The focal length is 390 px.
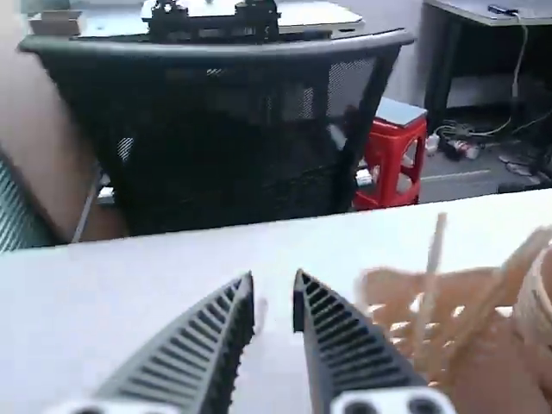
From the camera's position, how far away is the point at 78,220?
4.030 ft

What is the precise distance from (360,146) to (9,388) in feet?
1.868

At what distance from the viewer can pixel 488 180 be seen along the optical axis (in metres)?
1.811

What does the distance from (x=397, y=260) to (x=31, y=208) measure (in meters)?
1.010

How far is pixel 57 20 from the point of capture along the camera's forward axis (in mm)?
1302

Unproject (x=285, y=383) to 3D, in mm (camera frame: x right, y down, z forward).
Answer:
(7, 139, 311)

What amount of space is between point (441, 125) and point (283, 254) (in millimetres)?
2066

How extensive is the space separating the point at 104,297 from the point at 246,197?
35.2 centimetres

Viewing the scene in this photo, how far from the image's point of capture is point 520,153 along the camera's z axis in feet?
6.590

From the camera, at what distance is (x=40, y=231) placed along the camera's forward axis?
3.661 ft

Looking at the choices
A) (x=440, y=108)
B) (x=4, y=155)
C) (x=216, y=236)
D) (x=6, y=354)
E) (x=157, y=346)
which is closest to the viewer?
(x=157, y=346)

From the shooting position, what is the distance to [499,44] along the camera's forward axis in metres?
2.085

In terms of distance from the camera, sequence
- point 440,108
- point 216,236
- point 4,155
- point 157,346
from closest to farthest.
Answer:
point 157,346, point 216,236, point 4,155, point 440,108

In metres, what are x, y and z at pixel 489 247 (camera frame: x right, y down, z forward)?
(0.242, 0.045, 0.445)

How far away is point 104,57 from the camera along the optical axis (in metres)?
0.450

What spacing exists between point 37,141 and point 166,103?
72.7cm

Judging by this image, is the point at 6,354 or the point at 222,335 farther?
the point at 6,354

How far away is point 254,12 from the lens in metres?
1.138

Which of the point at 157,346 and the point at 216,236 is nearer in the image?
the point at 157,346

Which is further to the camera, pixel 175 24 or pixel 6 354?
pixel 175 24

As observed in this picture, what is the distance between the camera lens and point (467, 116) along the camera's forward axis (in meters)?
2.359

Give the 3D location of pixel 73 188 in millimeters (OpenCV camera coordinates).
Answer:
(-633, -62, 1221)

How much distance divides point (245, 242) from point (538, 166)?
6.487ft
